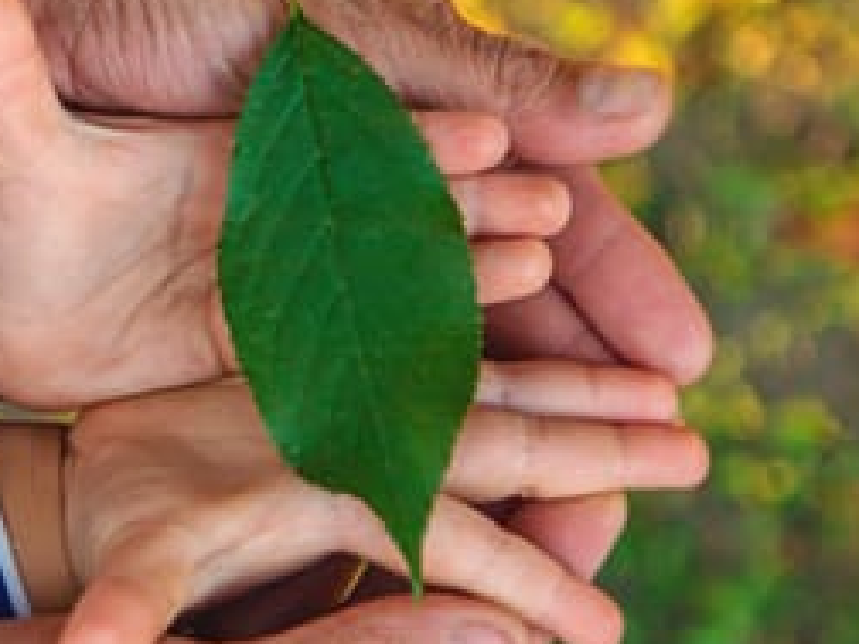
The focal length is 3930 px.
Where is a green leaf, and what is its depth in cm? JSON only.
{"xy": [349, 284], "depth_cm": 68.7}
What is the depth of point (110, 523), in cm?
72.1
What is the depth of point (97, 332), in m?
0.738
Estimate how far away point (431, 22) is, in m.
0.755
